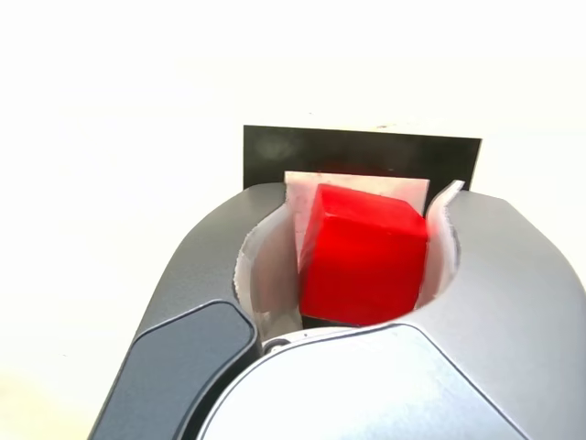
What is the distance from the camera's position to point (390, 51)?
0.442 feet

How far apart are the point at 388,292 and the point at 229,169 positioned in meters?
0.08

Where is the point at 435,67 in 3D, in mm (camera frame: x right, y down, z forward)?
(56, -59, 136)

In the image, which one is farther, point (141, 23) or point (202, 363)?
point (141, 23)

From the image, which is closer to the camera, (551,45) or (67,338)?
(551,45)

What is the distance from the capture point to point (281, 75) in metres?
0.14

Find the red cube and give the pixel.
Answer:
(362, 257)

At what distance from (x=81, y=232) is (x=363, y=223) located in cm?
13.4

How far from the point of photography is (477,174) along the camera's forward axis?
0.495ft

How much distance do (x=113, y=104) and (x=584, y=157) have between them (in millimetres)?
195

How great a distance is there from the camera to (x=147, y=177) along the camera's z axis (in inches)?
6.18

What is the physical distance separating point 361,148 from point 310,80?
1.34 inches

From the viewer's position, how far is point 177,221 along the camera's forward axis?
0.16 metres

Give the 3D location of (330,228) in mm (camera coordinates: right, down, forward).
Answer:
(13, 3, 115)

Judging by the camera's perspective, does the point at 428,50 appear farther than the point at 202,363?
Yes

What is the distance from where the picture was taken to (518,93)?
0.454ft

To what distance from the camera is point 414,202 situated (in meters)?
0.16

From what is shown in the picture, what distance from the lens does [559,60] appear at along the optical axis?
0.439 ft
